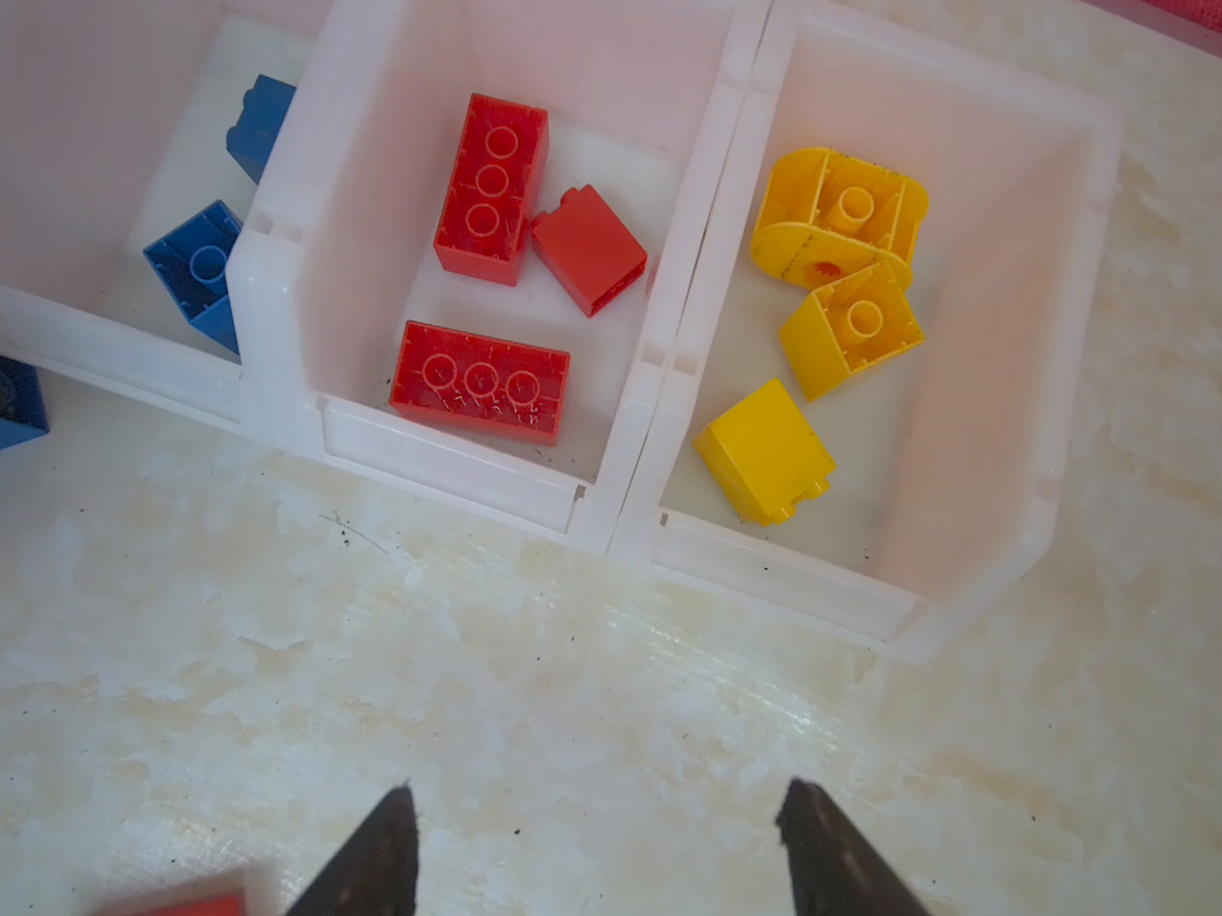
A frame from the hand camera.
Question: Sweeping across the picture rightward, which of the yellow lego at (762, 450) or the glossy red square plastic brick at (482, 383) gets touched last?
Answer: the yellow lego

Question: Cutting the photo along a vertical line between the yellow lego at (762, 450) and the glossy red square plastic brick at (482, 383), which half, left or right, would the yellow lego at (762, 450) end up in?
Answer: right

